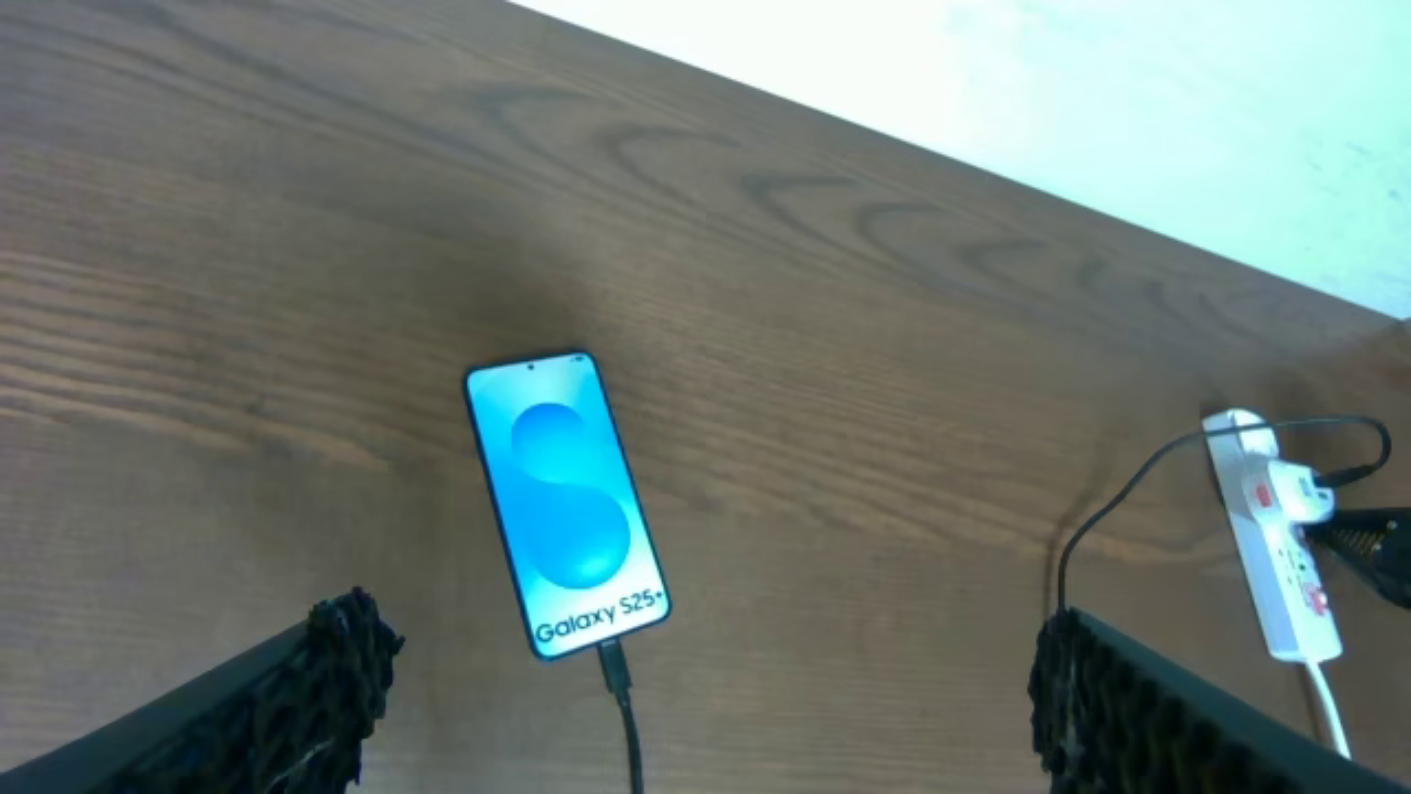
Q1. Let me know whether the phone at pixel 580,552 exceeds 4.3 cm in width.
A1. Yes.

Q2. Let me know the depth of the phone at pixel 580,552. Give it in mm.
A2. Around 368 mm.

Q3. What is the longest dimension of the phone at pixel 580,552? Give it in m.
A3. Around 0.15 m.

